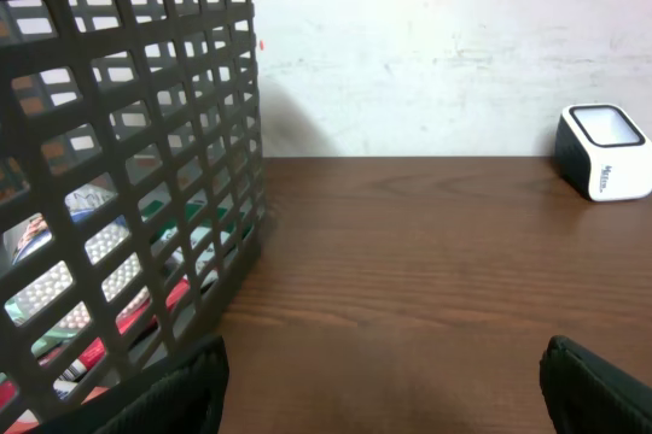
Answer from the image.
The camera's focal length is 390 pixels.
Gripper-frame vertical error to the grey basket at column 126, row 94? -> up: 44 millimeters
For alignment with the grey basket at column 126, row 94, what lateral step should the arm take? -> left: 117 millimeters
Would moving the gripper 300 millimeters in its pointing direction leave it still before the grey basket at column 126, row 94? Return a boolean. -> false
